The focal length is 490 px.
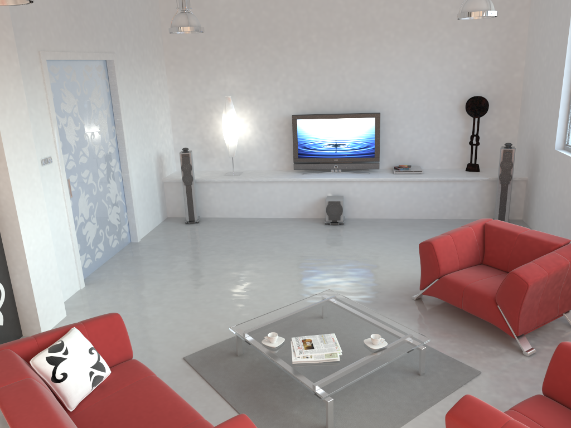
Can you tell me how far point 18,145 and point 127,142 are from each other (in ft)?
7.96

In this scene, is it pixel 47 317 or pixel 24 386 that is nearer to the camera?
pixel 24 386

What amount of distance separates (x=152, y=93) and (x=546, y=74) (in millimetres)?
5508

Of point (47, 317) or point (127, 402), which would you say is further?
point (47, 317)

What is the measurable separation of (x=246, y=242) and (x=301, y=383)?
3640mm

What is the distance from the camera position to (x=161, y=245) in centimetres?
684

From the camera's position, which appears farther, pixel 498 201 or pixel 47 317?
pixel 498 201

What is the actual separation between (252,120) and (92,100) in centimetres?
274

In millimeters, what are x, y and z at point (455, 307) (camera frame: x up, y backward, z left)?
(-913, -4835, -1666)

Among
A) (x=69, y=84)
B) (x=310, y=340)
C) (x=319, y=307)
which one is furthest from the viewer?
(x=69, y=84)

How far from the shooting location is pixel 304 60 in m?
7.67

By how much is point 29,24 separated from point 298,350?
12.9 ft

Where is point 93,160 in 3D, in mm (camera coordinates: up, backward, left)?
(654, -6009, 2334)

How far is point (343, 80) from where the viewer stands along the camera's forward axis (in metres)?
7.67

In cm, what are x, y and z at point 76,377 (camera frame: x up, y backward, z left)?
(-101, -306, 129)

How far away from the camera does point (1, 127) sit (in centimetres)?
406

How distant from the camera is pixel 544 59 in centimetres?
647

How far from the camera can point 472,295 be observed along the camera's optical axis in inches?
170

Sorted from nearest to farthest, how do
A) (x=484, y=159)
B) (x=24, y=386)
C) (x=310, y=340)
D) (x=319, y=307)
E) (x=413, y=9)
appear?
1. (x=24, y=386)
2. (x=310, y=340)
3. (x=319, y=307)
4. (x=413, y=9)
5. (x=484, y=159)

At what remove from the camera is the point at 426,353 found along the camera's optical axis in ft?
13.4

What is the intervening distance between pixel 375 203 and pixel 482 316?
347 cm

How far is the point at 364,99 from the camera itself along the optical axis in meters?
7.72

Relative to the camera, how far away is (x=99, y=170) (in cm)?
615
